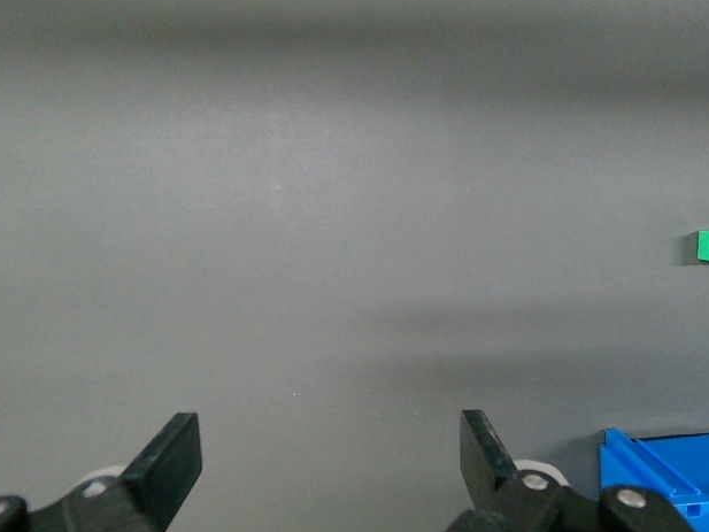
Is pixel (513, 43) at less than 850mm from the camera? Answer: Yes.
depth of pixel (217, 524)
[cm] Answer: 59.9cm.
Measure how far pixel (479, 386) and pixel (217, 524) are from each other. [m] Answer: 0.401m.
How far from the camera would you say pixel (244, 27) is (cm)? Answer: 53.0cm.
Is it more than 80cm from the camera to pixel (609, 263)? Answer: No.
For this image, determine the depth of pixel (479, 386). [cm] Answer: 56.8cm.
